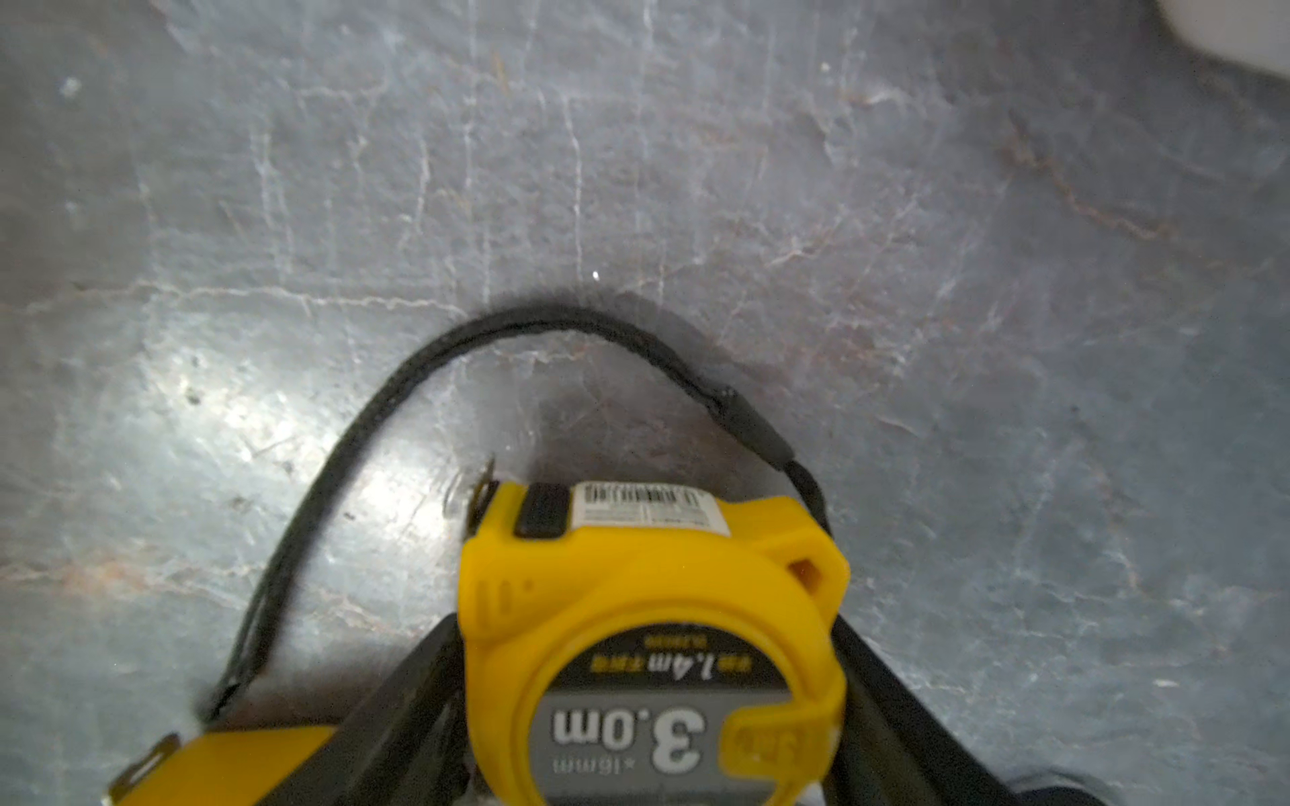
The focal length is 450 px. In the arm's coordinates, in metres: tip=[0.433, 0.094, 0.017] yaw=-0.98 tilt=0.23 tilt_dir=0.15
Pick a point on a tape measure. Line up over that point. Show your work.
Tape measure: pixel (657, 592)
Spot straight below the gripper: (638, 648)
Offset right in the picture ~ 0.000 m
Offset up in the picture ~ 0.032 m
Picture right, in the arm's axes = (cos(yaw), sin(yaw)) = (cos(-0.98), sin(-0.98)) = (0.557, -0.830)
Picture up, in the arm's axes = (-sin(yaw), cos(yaw)) = (0.830, 0.557)
Move = offset right * picture right + offset up * picture up = 0.000 * (0.557, -0.830) + 0.032 * (0.830, 0.557) = (0.027, 0.018) m
Target = tip + move = (0.433, 0.094) + (0.027, 0.018) = (0.460, 0.112) m
Length of the move = sqrt(0.027**2 + 0.018**2) = 0.032 m
Lined up already (within 0.02 m)? 0.032 >= 0.02, so no
